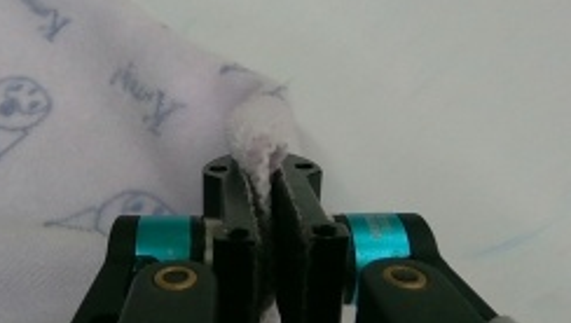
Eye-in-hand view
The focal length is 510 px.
depth margin pixel 427,146 over pixel 57,263:
40 mm
pixel 200,101 → pixel 33,97 length:
52 mm
farthest of pixel 200,101 and pixel 391,73:
pixel 391,73
pixel 499,190 camera distance:
148 mm
camera range to pixel 33,97:
143 mm
